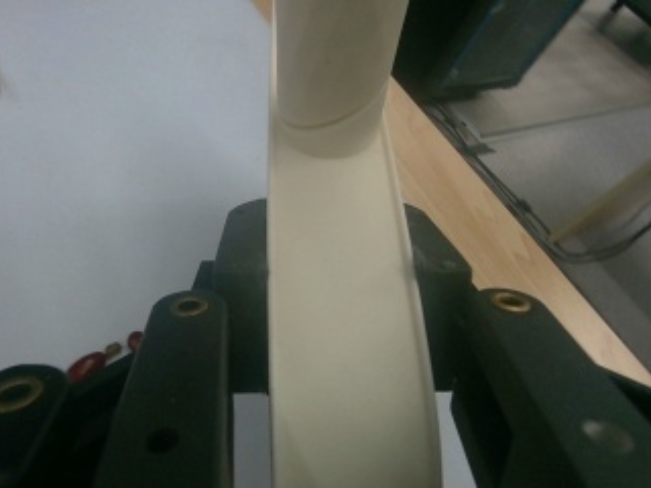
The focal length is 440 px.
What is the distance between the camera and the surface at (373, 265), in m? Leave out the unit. 0.082
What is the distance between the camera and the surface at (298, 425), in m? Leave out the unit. 0.067
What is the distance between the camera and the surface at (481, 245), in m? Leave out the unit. 0.295
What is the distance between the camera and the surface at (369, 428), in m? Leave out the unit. 0.068
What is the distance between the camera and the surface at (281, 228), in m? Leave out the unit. 0.086
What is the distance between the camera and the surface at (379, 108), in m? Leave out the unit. 0.092
